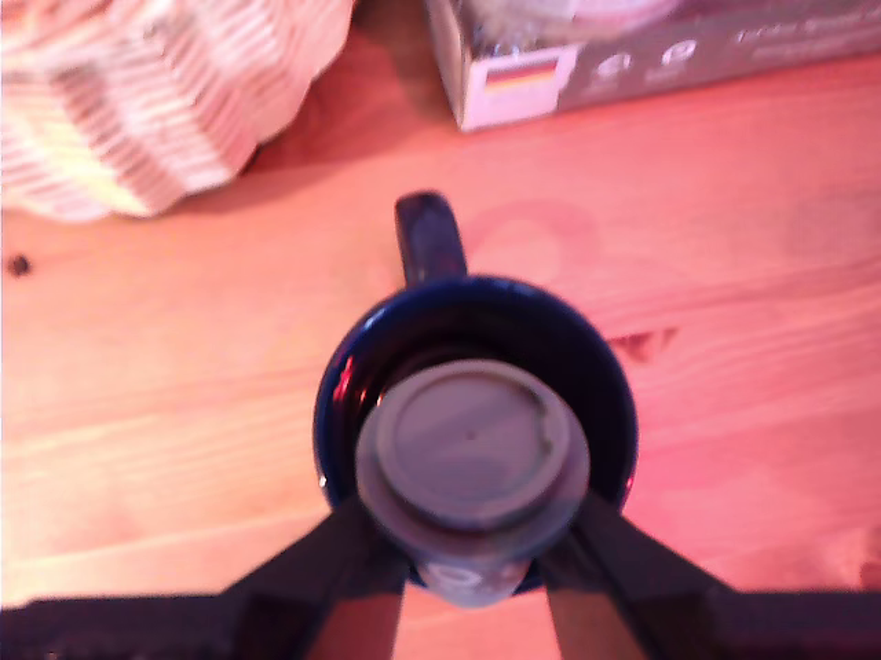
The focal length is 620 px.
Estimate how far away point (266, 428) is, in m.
0.247
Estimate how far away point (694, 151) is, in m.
0.274
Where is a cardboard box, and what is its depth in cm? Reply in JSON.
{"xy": [646, 57], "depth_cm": 24.0}
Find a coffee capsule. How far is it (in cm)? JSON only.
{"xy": [472, 446], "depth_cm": 9.0}
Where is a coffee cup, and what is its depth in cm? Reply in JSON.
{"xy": [475, 344], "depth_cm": 18.8}
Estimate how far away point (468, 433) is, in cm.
9.2
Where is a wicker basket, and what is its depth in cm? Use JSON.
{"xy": [152, 96], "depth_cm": 17.4}
